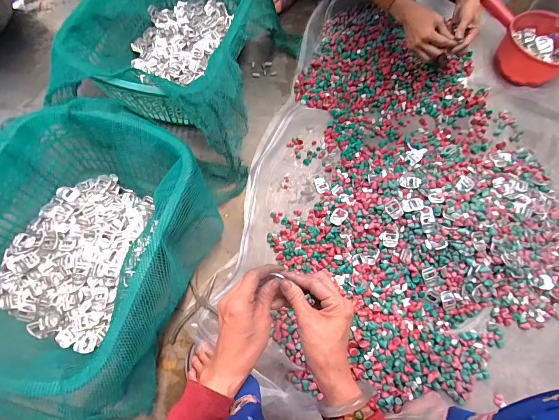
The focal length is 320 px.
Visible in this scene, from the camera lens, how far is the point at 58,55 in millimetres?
646

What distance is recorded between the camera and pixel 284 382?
565 mm

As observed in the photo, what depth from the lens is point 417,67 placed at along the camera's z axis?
0.845m

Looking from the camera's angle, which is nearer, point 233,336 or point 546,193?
point 233,336

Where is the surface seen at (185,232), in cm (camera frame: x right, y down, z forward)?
(-17.1, 4.2, 56.8)

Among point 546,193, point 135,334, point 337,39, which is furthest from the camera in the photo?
point 337,39

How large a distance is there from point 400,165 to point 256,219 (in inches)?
14.22

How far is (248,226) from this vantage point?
655 millimetres

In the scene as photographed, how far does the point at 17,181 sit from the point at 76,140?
13.2cm

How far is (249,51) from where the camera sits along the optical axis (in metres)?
0.887

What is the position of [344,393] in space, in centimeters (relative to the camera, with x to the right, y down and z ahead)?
(6.7, 19.0, 31.6)

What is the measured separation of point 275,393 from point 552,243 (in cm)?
66.7

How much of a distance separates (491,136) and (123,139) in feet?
2.822

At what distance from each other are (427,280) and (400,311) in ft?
0.318

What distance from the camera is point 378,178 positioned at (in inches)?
27.32

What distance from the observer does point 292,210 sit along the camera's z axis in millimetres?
712

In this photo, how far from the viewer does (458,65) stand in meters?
0.868

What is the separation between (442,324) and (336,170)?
1.302 feet

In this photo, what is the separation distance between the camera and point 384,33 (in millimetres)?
876

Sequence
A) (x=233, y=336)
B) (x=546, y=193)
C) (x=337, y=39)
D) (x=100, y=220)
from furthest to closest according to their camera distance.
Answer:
(x=337, y=39) → (x=546, y=193) → (x=100, y=220) → (x=233, y=336)

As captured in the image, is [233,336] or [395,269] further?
[395,269]

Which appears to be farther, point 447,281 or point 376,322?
point 447,281

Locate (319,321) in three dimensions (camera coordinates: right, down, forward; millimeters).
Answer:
(43, 120, 330)
